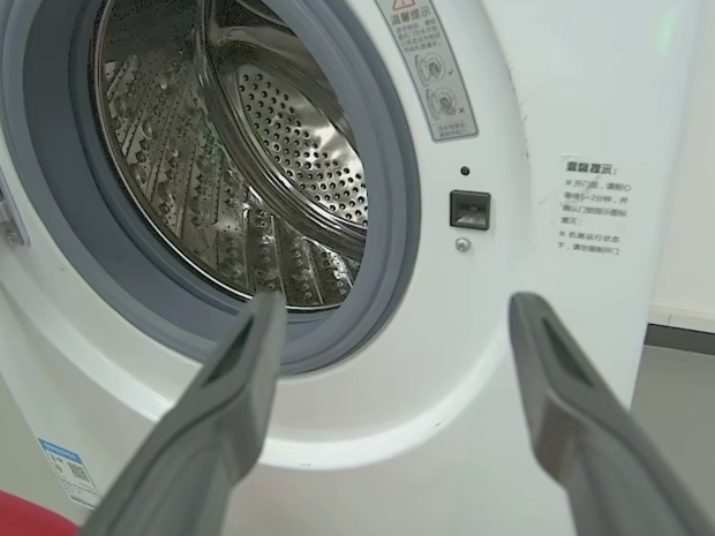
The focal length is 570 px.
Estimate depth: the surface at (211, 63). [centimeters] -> 79.8 centimetres
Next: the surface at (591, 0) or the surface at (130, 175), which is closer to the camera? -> the surface at (591, 0)
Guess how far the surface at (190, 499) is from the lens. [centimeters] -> 7.0 centimetres
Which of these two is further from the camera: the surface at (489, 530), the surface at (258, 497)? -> the surface at (258, 497)
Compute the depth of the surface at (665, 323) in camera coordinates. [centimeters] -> 89.9 centimetres
